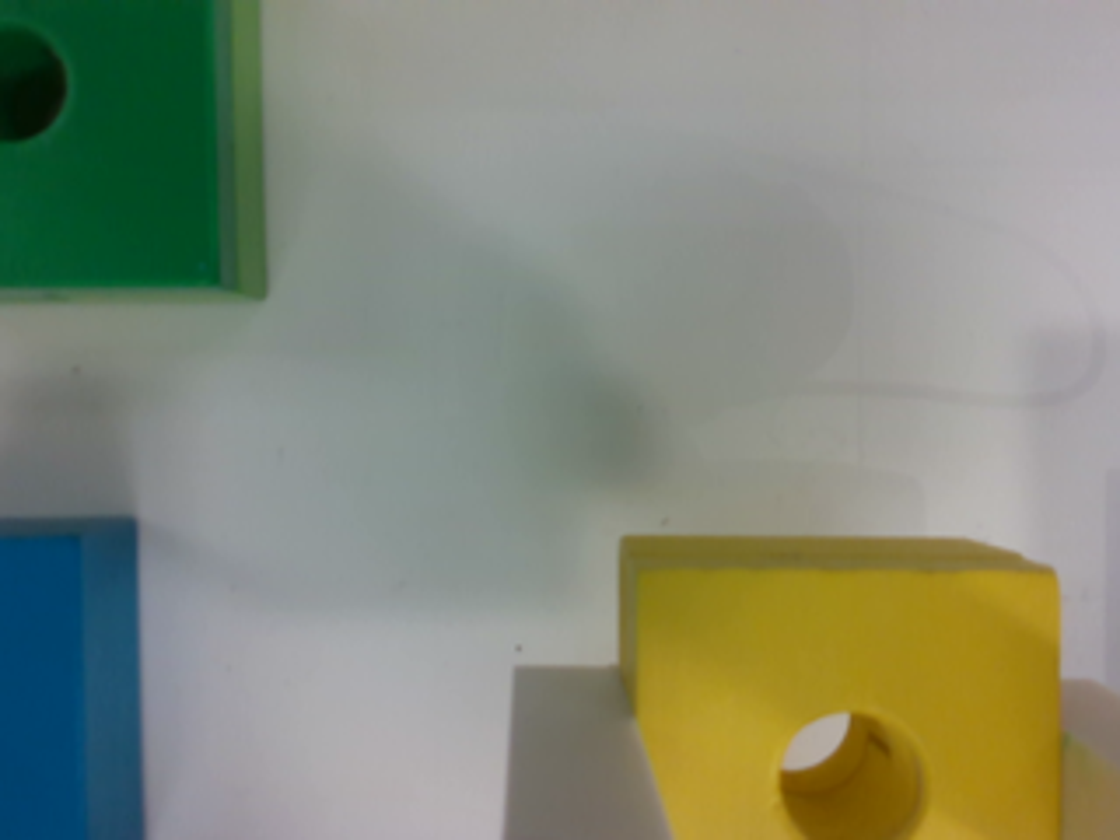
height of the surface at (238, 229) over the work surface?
2 cm
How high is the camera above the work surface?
19 cm
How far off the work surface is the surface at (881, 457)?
0 cm
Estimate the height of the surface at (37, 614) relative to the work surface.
3 cm
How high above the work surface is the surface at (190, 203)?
3 cm
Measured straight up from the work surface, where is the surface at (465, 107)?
0 cm
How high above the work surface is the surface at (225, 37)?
2 cm
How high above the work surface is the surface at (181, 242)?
3 cm
